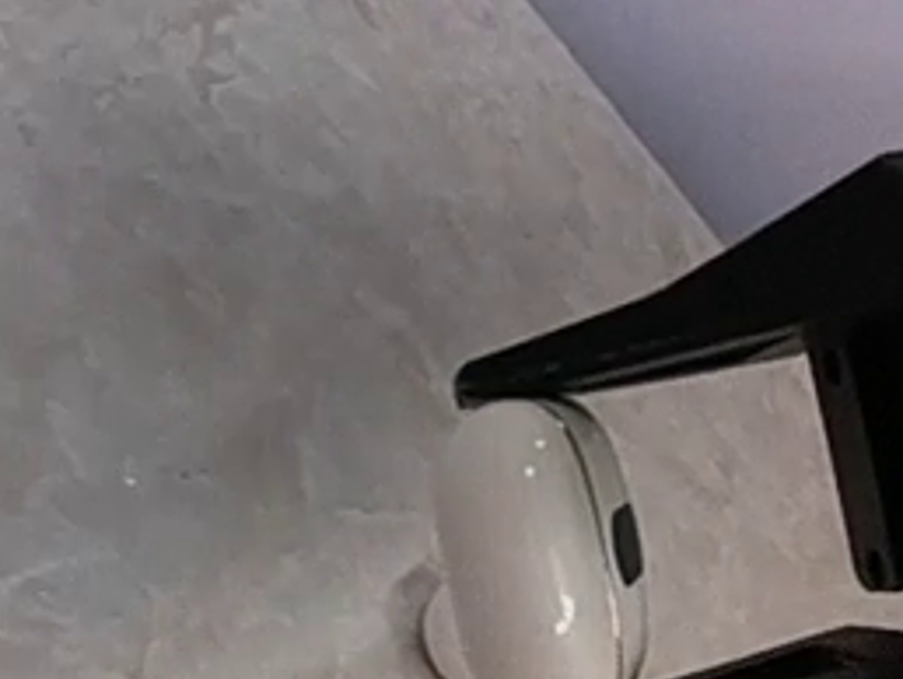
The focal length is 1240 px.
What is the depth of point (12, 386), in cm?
31.5
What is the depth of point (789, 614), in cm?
49.5
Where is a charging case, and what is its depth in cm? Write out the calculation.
Pixel: (540, 568)
Edge pixels: (439, 570), (621, 570)
Apparent size = 621 − 439 = 182 px
True size ≈ 2.7 cm
Distance = focal length × true size / apparent size = 1240 × 2.7 / 182 = 18.4 cm
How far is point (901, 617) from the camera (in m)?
0.553
